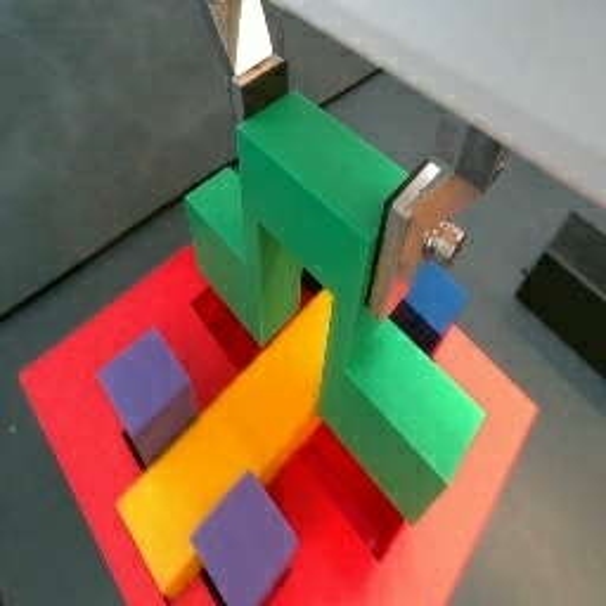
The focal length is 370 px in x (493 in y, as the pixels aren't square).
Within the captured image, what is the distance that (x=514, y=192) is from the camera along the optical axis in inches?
16.66

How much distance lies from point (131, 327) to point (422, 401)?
18.0cm

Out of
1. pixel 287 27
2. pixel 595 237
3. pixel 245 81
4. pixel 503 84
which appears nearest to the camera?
pixel 503 84

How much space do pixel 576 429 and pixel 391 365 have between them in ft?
0.770

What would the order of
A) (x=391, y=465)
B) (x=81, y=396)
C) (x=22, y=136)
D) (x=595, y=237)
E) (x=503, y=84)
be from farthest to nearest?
(x=595, y=237)
(x=22, y=136)
(x=81, y=396)
(x=391, y=465)
(x=503, y=84)

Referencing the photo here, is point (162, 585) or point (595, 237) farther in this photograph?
point (595, 237)

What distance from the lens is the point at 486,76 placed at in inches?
2.43

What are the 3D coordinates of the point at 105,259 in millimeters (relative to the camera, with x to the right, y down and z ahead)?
(-170, -31, 329)

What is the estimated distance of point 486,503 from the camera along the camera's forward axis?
209mm

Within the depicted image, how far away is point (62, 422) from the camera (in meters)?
0.207

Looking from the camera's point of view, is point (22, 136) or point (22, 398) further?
point (22, 136)

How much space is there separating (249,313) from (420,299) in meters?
0.093

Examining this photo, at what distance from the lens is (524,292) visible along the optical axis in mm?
343

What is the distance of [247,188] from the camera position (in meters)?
0.153

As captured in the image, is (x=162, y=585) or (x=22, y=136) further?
(x=22, y=136)

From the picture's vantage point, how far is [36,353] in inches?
11.10

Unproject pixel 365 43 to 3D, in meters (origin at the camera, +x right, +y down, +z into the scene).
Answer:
(0.014, -0.040, 0.076)

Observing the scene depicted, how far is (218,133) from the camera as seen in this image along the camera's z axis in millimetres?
379

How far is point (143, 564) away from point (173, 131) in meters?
0.284

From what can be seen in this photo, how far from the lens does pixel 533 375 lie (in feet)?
1.030

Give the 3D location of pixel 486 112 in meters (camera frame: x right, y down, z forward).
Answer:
(0.033, -0.025, 0.064)

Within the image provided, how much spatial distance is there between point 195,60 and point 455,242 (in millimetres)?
338

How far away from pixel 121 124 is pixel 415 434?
0.314 meters
